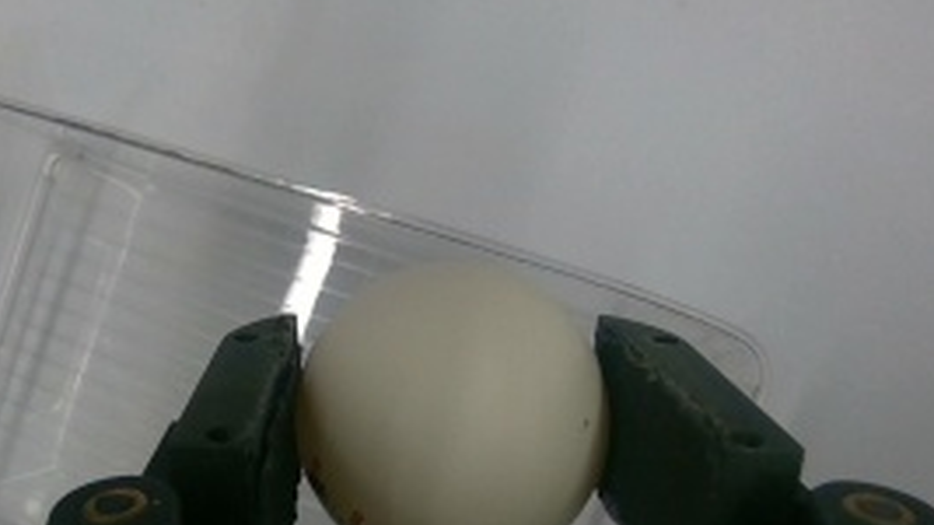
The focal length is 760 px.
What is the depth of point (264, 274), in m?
0.282
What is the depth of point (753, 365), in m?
0.239
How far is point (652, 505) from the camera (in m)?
0.078
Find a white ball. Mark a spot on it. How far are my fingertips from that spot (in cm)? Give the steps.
Where the fingertips would meet: at (446, 379), depth ~ 11.4 cm
White ball: at (449, 397), depth ~ 7.7 cm
Ahead = object depth - fingertip depth = 7.7 - 11.4 = -3.7 cm
Right of the fingertips ~ -0.3 cm
Down from the fingertips ~ -0.1 cm
Distance = sqrt(ahead**2 + right**2 + down**2) = sqrt((-3.7)**2 + (-0.3)**2 + (-0.1)**2) = 3.7 cm
